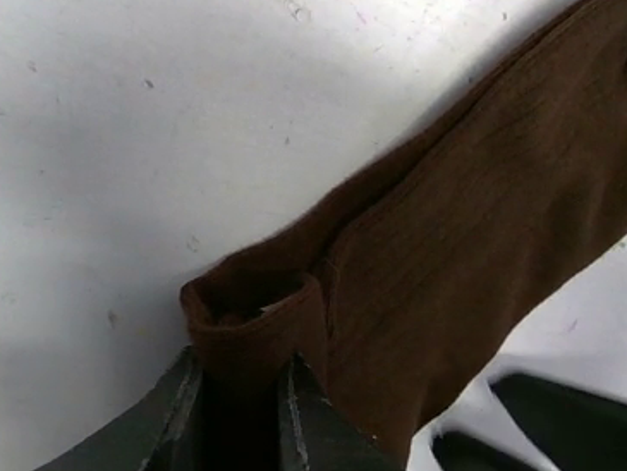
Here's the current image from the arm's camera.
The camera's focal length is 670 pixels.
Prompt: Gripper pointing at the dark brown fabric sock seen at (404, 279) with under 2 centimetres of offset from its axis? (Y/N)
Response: N

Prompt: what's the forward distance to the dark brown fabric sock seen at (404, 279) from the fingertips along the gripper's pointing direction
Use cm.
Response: Estimated 3.1 centimetres.

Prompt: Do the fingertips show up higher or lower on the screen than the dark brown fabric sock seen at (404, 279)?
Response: The fingertips are lower in the 2D image.

